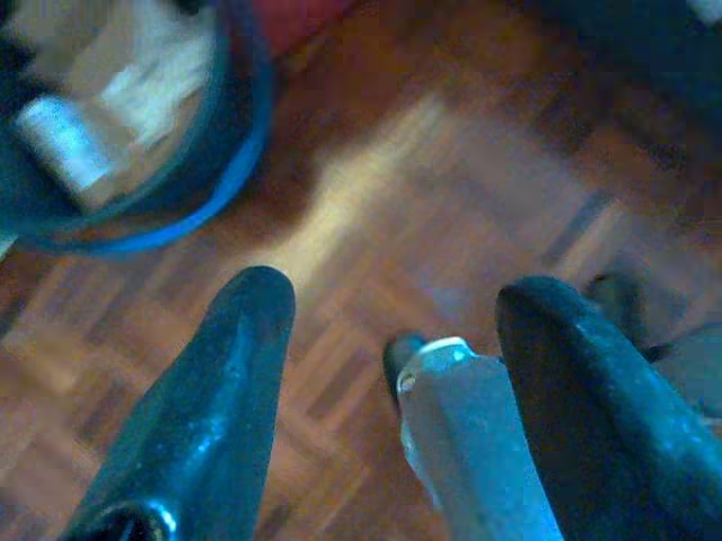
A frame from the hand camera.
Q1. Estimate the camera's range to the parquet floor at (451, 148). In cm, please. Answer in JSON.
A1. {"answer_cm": 62.1}

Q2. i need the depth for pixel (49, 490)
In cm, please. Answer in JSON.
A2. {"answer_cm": 65.3}

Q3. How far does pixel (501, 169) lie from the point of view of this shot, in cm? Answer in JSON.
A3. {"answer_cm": 62.0}

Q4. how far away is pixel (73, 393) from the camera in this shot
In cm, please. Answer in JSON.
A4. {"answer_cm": 64.7}

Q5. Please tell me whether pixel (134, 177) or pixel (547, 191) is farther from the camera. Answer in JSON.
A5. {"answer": "pixel (547, 191)"}

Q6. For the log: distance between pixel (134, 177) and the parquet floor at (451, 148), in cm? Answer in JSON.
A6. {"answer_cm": 39.6}

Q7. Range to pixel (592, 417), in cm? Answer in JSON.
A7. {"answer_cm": 6.3}

